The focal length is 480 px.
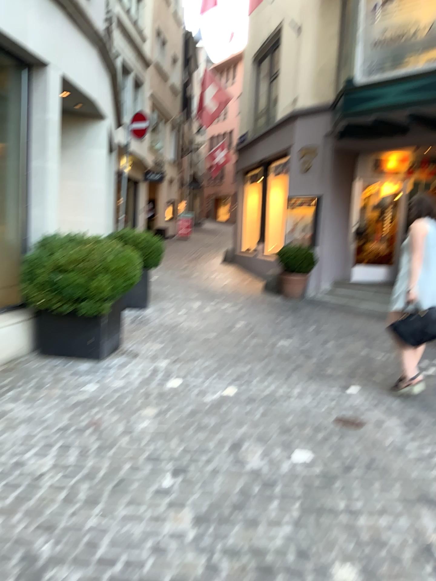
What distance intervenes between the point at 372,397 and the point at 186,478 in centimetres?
183

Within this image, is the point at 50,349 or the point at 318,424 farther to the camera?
the point at 50,349

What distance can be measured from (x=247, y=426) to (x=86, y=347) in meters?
1.78

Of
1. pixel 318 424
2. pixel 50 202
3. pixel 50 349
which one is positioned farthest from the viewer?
pixel 50 202

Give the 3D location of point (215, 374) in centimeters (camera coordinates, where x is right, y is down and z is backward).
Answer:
(-1, 81, -432)

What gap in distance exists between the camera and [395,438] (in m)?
3.12

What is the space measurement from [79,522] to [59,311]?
7.83ft

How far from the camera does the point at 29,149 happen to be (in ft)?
14.3

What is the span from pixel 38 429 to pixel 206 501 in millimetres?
1232

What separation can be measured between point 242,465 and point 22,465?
1204 millimetres

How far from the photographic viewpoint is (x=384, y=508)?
2.41 metres

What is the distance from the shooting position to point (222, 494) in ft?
8.05

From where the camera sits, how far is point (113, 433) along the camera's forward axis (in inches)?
118

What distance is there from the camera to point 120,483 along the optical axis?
8.06ft

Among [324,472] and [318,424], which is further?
[318,424]

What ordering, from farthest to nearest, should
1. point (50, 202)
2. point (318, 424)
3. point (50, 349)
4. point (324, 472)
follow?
point (50, 202) → point (50, 349) → point (318, 424) → point (324, 472)

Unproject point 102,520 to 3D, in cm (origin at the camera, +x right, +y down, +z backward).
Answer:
(-51, 105, -214)

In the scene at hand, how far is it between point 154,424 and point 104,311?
56.9 inches

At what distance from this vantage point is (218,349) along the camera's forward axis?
4895mm

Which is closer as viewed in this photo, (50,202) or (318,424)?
(318,424)

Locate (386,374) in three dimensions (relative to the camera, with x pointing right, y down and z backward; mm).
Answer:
(1424, 762, -4062)

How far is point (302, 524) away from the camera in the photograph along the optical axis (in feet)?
7.42

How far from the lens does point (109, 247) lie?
14.8 ft
